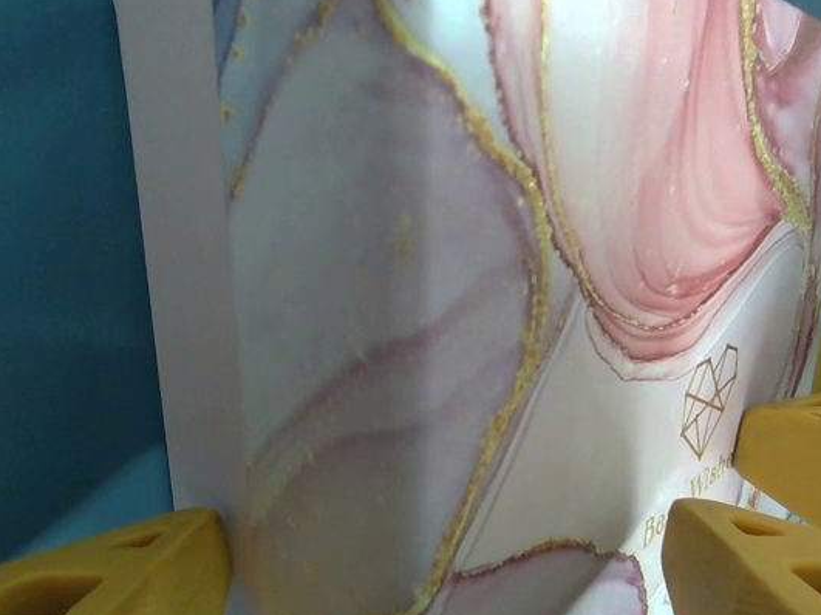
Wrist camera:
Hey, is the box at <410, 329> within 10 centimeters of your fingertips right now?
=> Yep
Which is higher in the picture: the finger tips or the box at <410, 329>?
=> The box at <410, 329>
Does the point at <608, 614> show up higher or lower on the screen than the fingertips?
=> Lower
